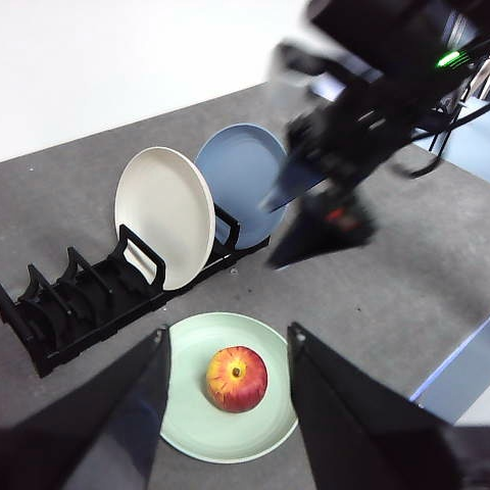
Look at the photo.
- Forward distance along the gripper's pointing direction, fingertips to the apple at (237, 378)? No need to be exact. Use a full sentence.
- The fingertips would draw level with the apple at (237, 378) after a forward move of 32 centimeters.
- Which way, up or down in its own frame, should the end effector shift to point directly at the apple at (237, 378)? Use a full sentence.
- In gripper coordinates, pointing straight at the apple at (237, 378) requires the gripper to move down.
